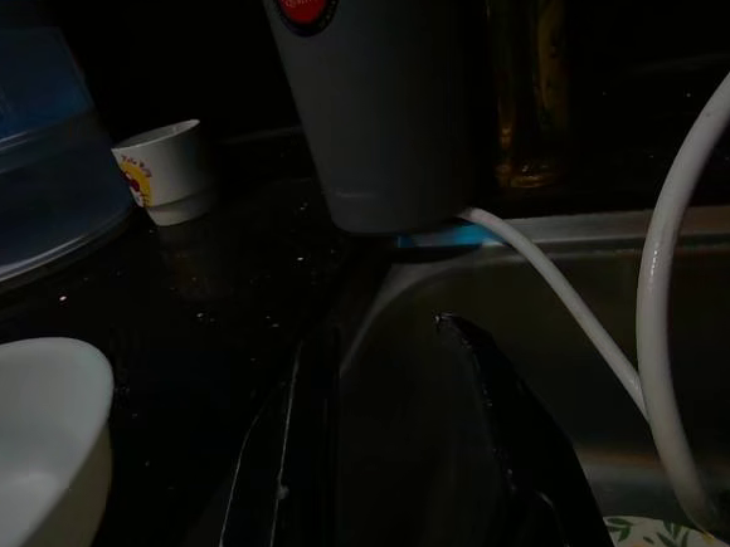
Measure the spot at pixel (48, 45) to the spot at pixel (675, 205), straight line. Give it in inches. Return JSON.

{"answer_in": 20.6}

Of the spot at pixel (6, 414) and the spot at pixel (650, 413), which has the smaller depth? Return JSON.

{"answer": "spot at pixel (650, 413)"}

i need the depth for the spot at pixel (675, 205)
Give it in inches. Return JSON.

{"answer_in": 6.6}

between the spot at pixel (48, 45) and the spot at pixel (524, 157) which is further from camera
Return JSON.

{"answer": "spot at pixel (48, 45)"}

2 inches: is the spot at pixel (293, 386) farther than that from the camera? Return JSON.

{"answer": true}

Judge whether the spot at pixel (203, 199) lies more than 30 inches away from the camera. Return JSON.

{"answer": false}

